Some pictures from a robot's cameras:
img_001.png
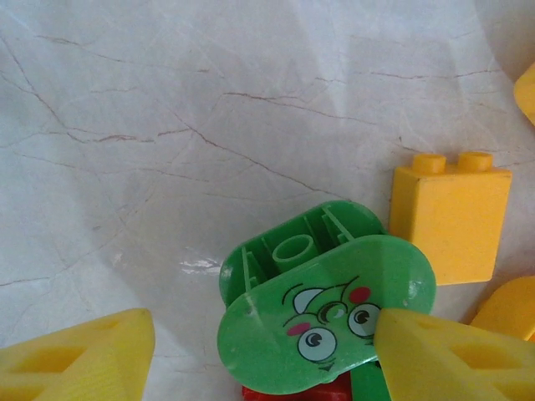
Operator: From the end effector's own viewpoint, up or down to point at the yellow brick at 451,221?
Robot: Go up.
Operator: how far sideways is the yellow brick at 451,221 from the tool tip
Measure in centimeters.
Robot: Approximately 5.8 cm to the right.
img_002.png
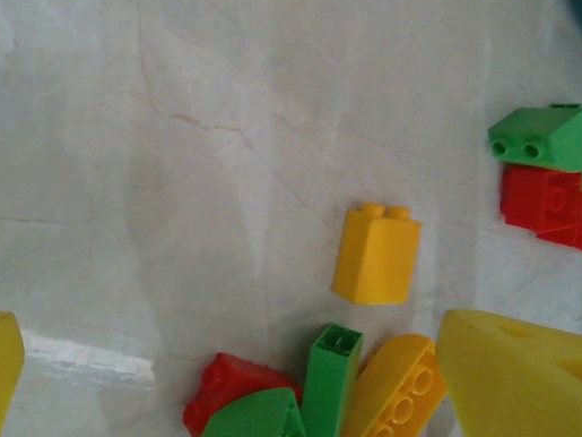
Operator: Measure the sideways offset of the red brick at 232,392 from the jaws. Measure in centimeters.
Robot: Best guess: 0.2 cm to the right.
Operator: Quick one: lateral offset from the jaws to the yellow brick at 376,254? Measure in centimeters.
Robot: That's 6.4 cm to the right.
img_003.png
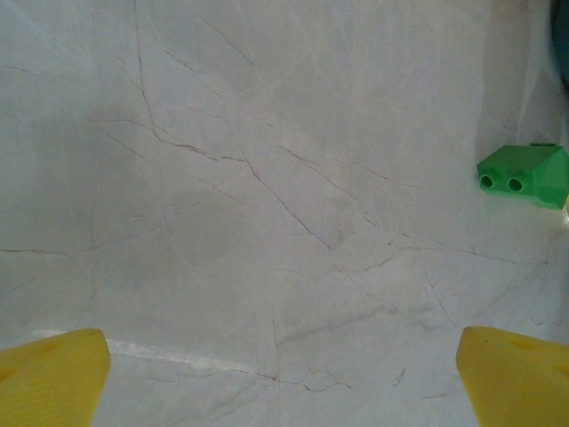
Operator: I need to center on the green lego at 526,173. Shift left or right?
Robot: My answer: right.
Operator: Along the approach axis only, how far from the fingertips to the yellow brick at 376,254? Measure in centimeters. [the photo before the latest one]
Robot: Estimated 8.6 cm.
